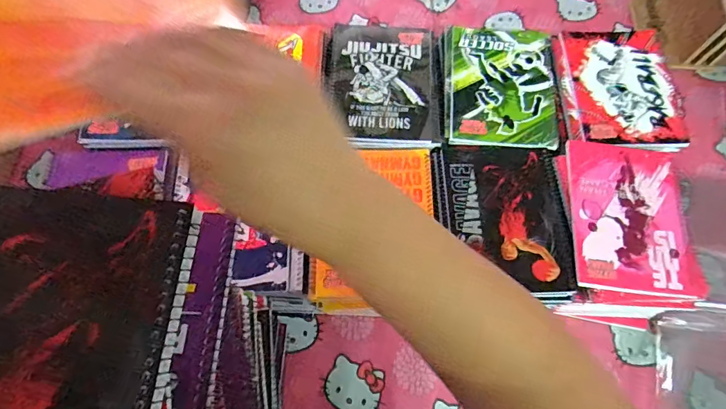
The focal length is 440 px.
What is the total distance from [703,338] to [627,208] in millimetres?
252

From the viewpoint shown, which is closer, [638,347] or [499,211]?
[499,211]

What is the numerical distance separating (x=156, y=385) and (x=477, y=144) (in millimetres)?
492

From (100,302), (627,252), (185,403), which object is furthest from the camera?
(627,252)

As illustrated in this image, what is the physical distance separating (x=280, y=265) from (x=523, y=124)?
37.7cm

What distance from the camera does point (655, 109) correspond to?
0.607 metres

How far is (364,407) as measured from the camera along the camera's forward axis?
0.610 m

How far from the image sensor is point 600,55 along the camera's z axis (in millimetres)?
643

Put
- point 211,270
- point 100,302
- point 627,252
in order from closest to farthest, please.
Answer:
point 100,302, point 211,270, point 627,252

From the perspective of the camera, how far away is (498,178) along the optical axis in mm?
578

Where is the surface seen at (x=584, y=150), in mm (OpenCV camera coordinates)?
(298, -73, 585)

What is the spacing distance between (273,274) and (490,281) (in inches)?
12.86

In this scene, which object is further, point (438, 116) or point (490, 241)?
point (438, 116)

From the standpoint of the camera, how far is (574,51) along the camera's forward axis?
0.648 m

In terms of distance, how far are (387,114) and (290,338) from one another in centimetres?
35.0

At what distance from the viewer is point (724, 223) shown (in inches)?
28.43

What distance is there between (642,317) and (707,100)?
0.419 metres

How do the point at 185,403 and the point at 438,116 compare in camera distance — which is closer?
the point at 185,403

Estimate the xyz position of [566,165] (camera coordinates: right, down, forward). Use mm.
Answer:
(271, -52, 579)

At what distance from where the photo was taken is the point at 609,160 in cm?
57.8

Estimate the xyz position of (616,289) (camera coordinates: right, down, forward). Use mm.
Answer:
(308, 103, 527)

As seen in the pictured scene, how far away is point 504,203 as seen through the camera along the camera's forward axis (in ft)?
1.857

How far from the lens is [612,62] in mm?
638
